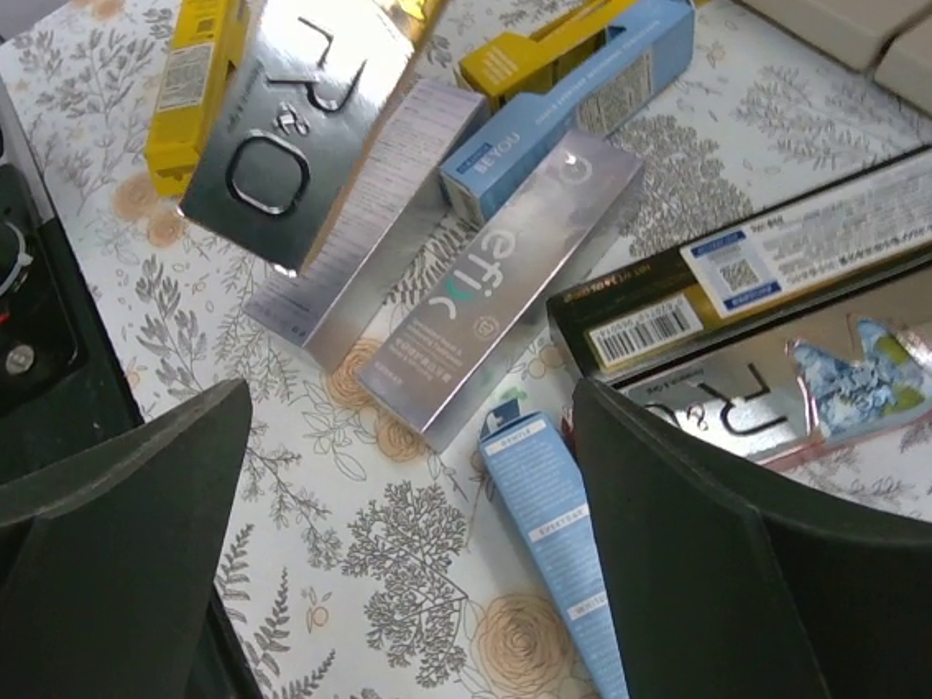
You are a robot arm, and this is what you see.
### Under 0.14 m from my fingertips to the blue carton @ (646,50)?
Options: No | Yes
No

